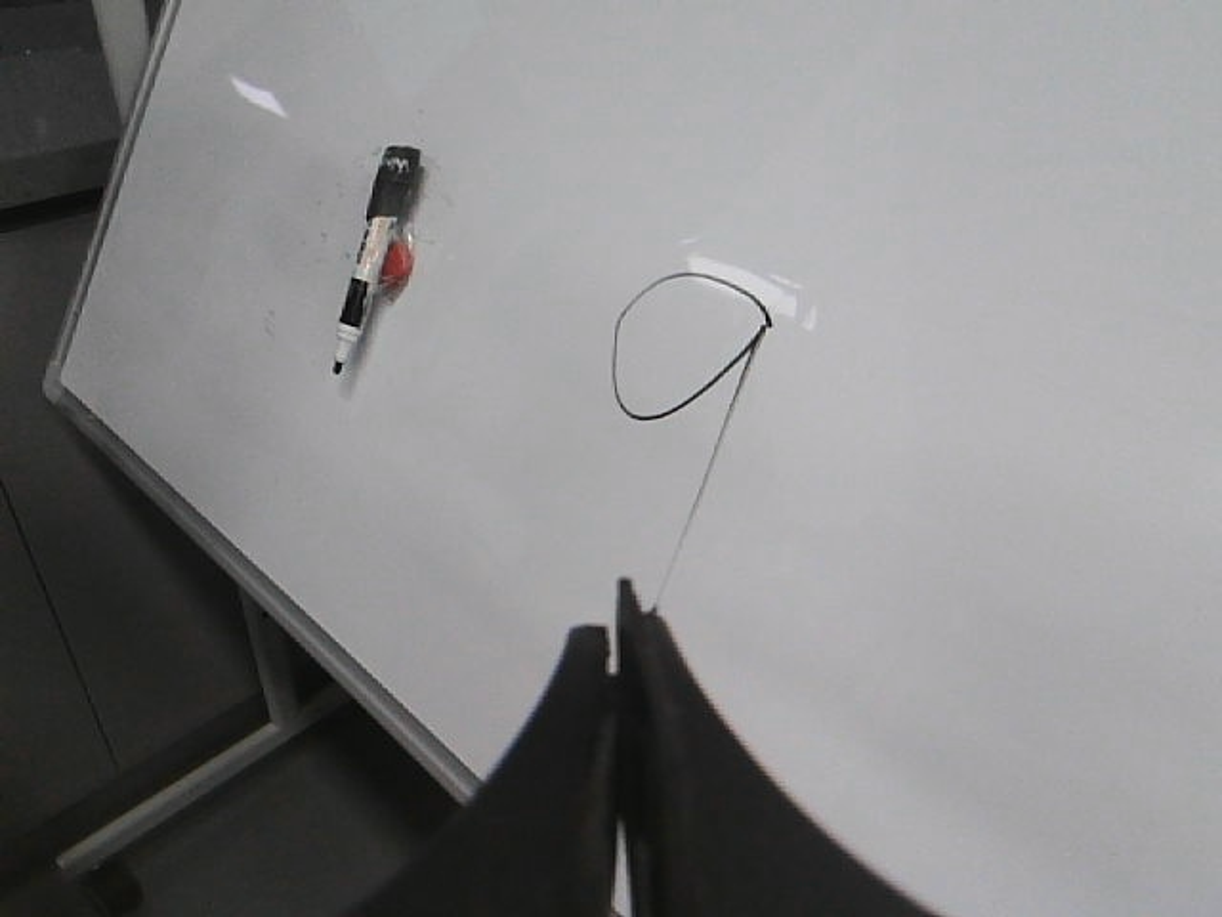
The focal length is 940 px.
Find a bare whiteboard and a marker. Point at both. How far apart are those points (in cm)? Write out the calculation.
Bare whiteboard: at (944, 591), depth ≈ 37.5 cm
Marker: at (396, 176), depth ≈ 56.4 cm
Offset in the image plane ≈ 33.8 cm
Depth offset = 56.4 − 37.5 = 18.9 cm
Total distance = √(offset in the image plane² + depth offset²) = √(33.8² + 18.9²) = 38.7 cm
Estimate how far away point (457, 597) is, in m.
0.528
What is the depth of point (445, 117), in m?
0.569
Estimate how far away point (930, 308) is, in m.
0.392
